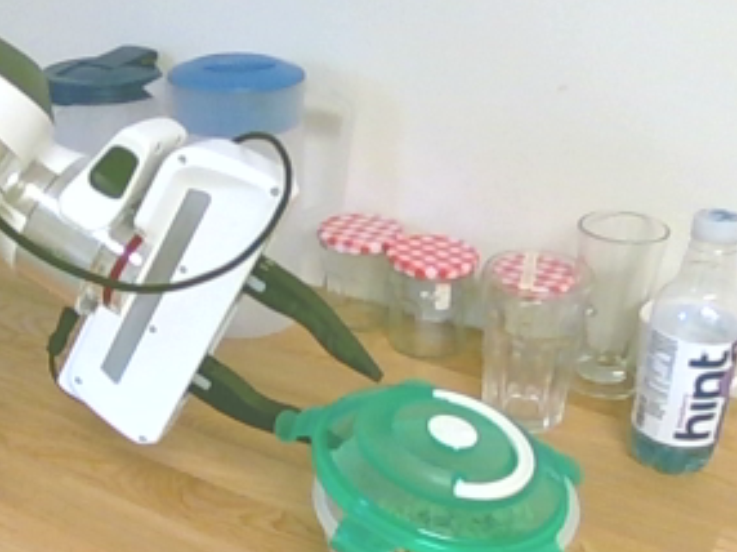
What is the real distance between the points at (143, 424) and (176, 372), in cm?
4.5
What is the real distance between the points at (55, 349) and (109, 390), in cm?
4.9
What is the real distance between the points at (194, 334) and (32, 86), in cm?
17.0
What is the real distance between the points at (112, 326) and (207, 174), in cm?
12.0
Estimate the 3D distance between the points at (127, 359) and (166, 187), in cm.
11.6
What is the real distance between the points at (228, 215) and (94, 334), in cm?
12.2
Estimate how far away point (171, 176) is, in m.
0.585
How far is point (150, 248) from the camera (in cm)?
61.0
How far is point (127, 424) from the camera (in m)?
0.655
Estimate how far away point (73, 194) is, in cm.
58.7
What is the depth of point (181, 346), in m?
0.625
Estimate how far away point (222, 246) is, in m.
0.595
